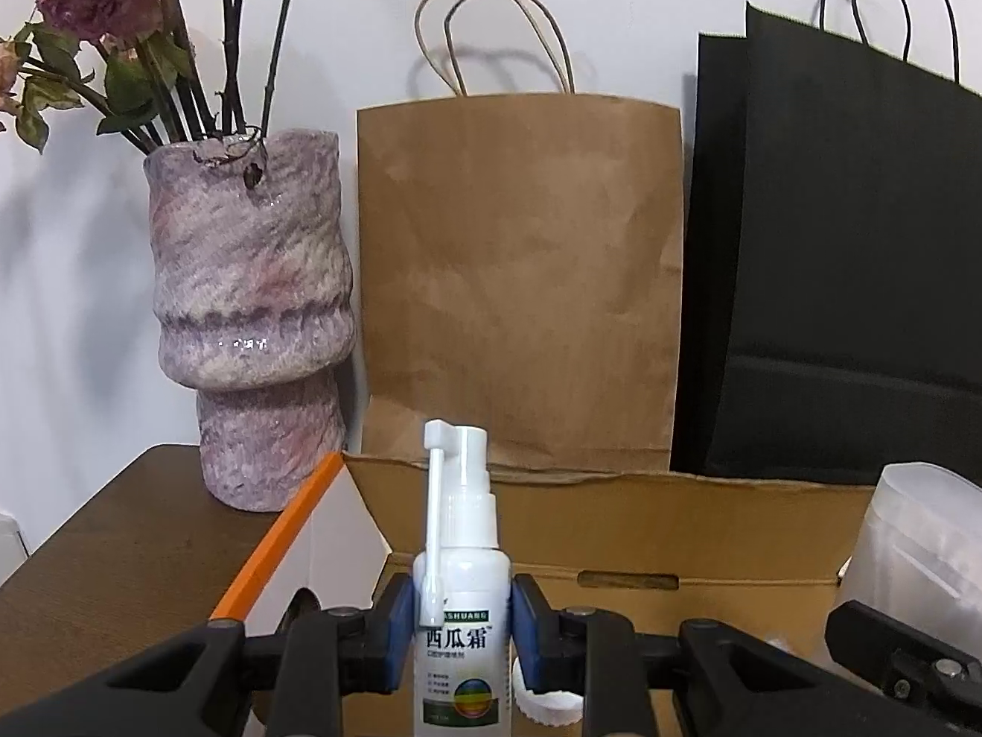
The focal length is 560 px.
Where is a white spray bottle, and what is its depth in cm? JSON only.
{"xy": [460, 573], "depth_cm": 14.0}
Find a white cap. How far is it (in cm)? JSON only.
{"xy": [460, 503], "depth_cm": 14.9}
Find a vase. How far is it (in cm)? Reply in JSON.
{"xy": [249, 250], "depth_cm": 27.4}
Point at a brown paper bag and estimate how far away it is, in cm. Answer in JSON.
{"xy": [523, 223], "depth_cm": 30.8}
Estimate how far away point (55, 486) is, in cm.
54.5
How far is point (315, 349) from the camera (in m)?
0.317
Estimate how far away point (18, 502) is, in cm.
57.2
